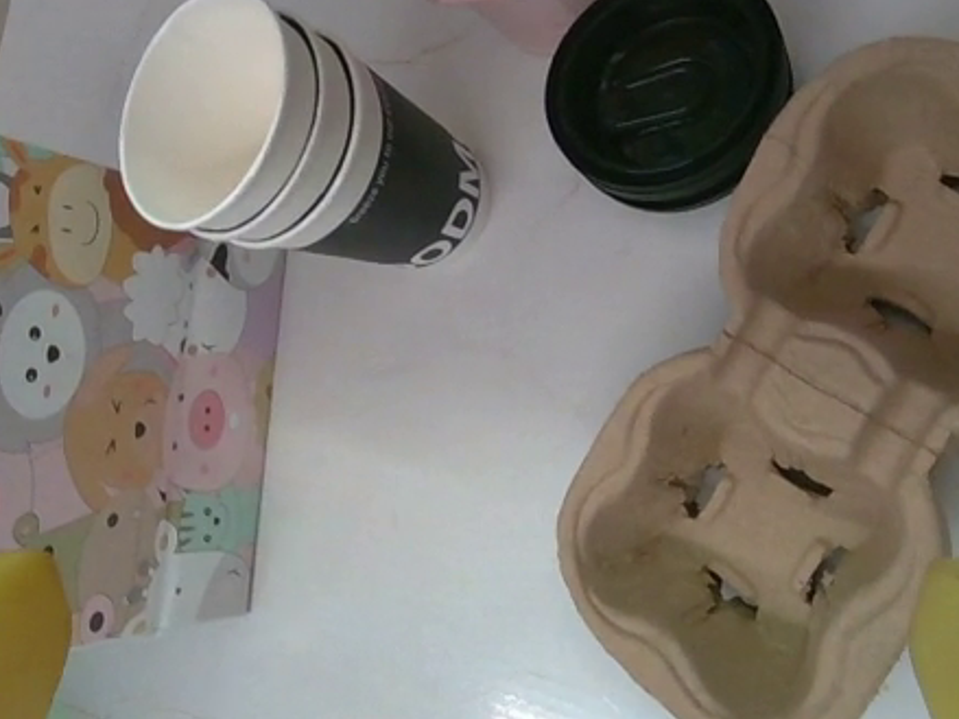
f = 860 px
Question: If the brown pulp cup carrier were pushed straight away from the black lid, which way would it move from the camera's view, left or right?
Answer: right

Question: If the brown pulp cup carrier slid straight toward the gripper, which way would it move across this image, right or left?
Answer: left

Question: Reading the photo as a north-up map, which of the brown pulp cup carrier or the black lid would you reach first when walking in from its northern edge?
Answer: the black lid

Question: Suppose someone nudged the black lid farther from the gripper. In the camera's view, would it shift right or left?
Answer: right

